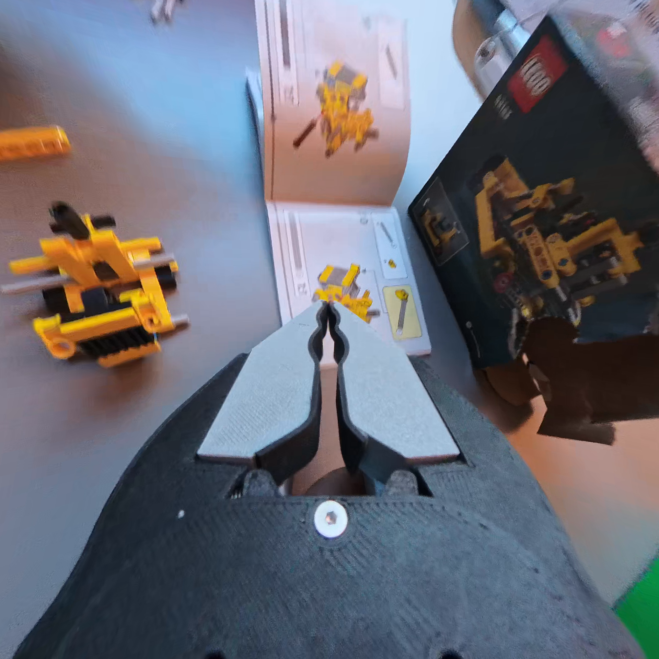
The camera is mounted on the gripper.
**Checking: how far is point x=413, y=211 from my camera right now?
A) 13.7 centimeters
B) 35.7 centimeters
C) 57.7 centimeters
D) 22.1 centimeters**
D

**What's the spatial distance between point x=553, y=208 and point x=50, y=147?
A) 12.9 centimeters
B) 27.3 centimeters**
B

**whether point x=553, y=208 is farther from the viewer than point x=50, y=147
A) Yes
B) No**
B

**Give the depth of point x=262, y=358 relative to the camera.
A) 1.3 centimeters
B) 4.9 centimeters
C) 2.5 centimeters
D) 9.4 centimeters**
D

